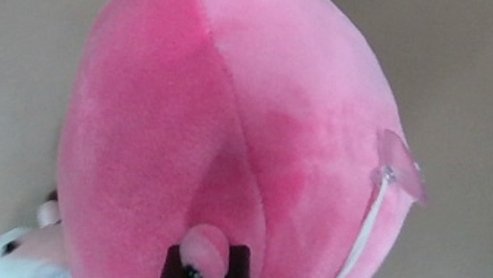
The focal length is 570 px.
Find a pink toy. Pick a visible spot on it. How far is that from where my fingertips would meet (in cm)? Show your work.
Where the fingertips would meet: at (208, 275), depth: about 16.4 cm
Pink toy: at (234, 116), depth: about 15.7 cm
Forward = object depth - fingertip depth = 15.7 - 16.4 = -0.7 cm
Right of the fingertips: about 0.8 cm
Down from the fingertips: about -4.6 cm
Distance = sqrt(forward^2 + right^2 + down^2) = sqrt((-0.7)^2 + 0.8^2 + (-4.6)^2) = 4.7 cm
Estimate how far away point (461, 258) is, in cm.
60.9
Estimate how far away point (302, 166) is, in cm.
16.0
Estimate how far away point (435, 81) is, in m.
0.518
